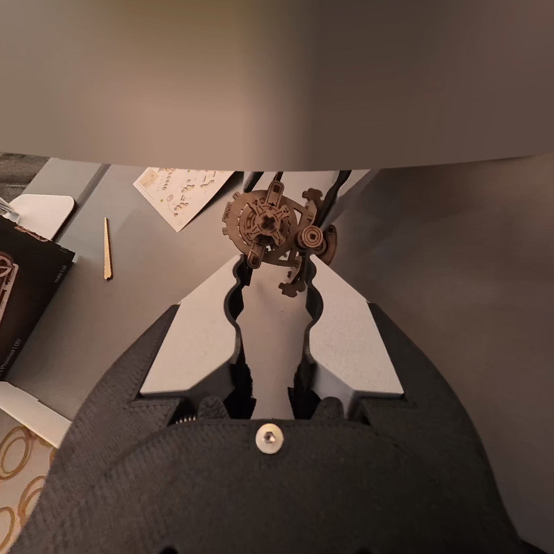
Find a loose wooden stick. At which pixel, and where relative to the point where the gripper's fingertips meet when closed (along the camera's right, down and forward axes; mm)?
(107, 248), offset (-213, -21, 141)

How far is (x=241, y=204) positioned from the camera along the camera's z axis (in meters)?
0.139

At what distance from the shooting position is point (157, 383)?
2.57 inches

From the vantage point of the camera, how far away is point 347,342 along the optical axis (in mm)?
77

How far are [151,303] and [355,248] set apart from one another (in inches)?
8.49

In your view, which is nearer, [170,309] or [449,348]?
[170,309]

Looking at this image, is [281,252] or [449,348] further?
[449,348]

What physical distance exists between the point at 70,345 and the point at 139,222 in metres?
0.160

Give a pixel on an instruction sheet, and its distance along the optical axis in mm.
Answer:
(183,194), 300 mm

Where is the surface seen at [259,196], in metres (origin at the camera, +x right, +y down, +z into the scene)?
(-0.010, -0.048, 0.139)

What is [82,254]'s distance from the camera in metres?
0.306

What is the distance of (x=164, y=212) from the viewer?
30.1 centimetres

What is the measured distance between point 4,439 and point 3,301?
5.30 inches

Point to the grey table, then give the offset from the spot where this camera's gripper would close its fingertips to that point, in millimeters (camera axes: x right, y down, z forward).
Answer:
(449,269), offset (141, 9, 36)

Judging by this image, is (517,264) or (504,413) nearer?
(504,413)

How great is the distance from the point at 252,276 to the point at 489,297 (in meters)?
0.192

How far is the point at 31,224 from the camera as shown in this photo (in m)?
0.357

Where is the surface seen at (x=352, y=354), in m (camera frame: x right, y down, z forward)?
(0.024, 0.024, 0.073)

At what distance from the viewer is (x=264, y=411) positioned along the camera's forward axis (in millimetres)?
179

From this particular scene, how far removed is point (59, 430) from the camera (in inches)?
7.56
